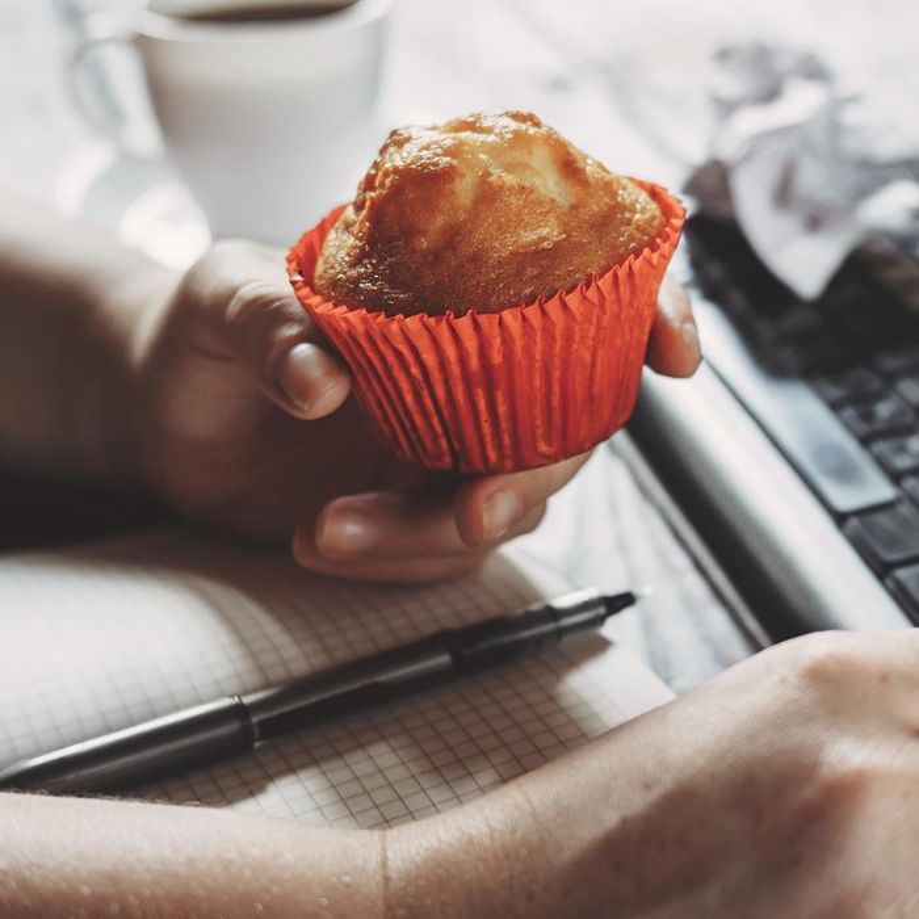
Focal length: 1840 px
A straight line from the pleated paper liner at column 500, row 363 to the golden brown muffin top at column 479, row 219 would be 28 millimetres long.
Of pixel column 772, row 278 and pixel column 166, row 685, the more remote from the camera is pixel column 772, row 278.
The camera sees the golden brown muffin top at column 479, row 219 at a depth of 342 millimetres.
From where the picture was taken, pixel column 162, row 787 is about 346 millimetres away.
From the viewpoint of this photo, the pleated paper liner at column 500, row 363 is 349 millimetres away.
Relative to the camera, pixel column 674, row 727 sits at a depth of 324 millimetres.
